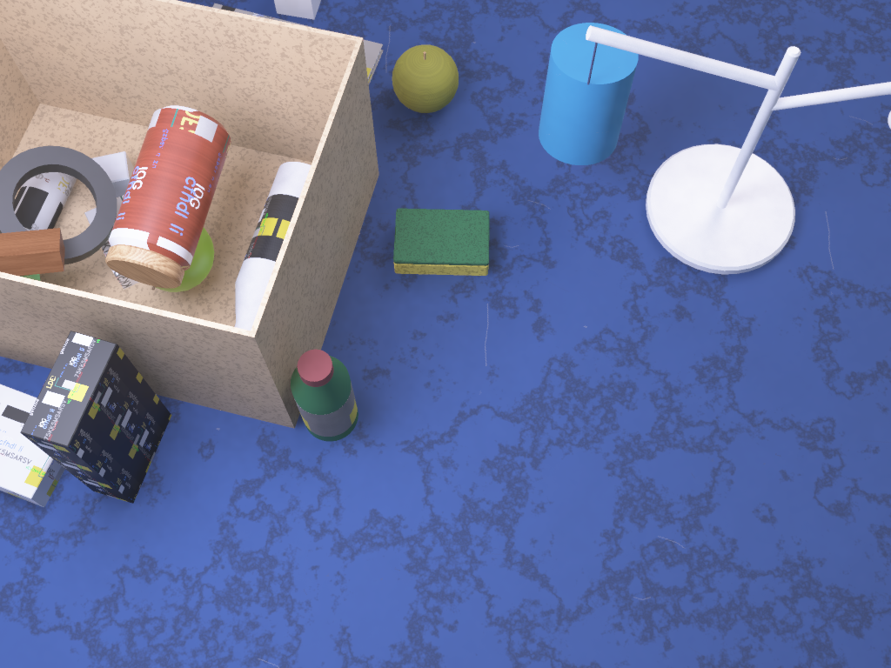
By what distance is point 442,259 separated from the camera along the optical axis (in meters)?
1.012

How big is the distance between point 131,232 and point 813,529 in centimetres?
67.4

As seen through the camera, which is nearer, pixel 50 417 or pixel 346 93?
pixel 50 417

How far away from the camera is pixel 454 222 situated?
1030 mm

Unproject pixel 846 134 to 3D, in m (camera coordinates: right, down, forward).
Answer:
(0.444, -0.221, 1.107)

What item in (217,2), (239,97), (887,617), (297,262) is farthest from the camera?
(217,2)

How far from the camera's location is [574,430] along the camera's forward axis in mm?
968

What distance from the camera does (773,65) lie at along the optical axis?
1145mm

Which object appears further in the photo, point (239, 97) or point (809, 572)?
point (239, 97)

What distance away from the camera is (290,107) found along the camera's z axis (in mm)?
1006

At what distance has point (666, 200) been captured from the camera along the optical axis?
1.057m

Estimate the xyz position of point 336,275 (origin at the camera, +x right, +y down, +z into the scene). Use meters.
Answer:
(-0.109, -0.059, 0.995)

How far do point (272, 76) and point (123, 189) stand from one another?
219 millimetres

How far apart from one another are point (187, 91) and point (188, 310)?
225 millimetres

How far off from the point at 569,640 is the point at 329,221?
0.436m

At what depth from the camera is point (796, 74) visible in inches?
44.89

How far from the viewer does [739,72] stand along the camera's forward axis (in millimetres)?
857
